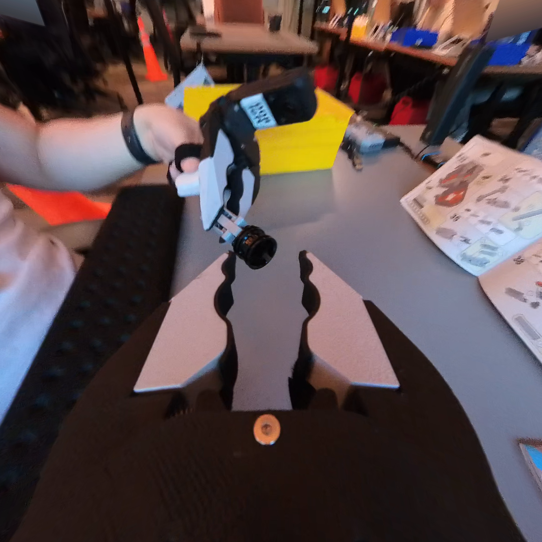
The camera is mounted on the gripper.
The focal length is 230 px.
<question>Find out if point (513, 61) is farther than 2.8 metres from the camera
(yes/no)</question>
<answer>no</answer>
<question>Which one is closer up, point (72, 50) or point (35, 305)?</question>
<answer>point (35, 305)</answer>
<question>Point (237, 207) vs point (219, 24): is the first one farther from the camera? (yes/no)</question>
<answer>no</answer>
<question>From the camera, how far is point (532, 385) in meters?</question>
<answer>about 0.21 metres</answer>
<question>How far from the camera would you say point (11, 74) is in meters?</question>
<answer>about 2.10 metres</answer>
